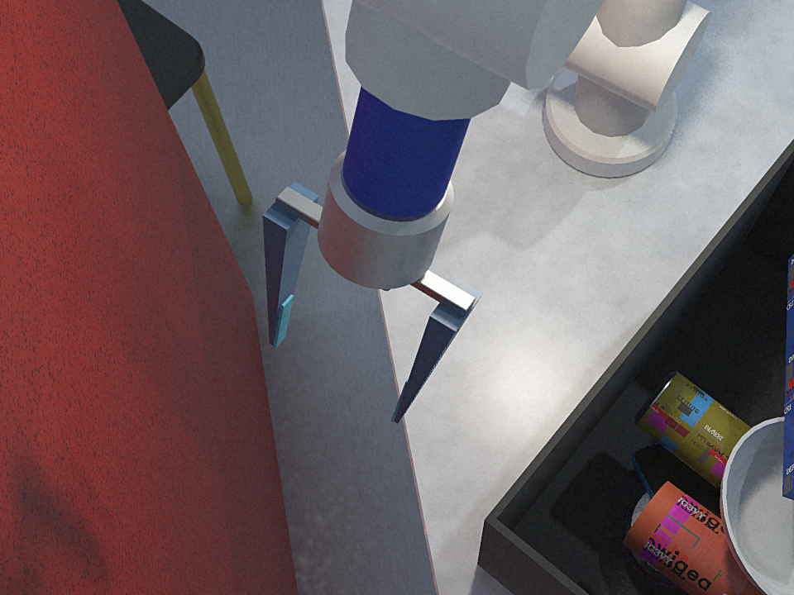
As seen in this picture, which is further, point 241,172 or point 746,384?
point 241,172

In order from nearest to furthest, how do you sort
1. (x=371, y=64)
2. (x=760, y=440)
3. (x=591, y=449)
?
(x=371, y=64) → (x=760, y=440) → (x=591, y=449)

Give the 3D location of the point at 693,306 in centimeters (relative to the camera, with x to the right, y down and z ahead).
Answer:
(26.3, 0.8, 101.8)

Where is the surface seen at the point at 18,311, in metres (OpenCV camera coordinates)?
(-0.213, 0.008, 0.647)

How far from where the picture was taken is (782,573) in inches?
31.46

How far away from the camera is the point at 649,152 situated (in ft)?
3.414

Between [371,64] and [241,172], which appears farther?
[241,172]

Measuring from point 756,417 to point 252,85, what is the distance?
136.4 cm

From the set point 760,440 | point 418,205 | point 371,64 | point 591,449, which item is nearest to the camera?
point 371,64

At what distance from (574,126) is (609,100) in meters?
0.066

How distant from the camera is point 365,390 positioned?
1.903 m

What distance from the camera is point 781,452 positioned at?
82.8 cm

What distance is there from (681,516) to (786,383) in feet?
0.401

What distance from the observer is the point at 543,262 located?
104.2cm

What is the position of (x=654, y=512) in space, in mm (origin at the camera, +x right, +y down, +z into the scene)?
(185, 155, 826)

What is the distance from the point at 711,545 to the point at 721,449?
0.082 m

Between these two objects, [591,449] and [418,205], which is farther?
[591,449]

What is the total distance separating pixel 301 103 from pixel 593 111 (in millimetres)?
1150

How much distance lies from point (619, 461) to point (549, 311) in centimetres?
14.7

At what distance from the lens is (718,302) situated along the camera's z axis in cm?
101.9

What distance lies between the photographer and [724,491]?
768 mm

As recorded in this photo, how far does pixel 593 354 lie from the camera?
101.0 cm

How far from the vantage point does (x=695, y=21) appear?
35.61 inches
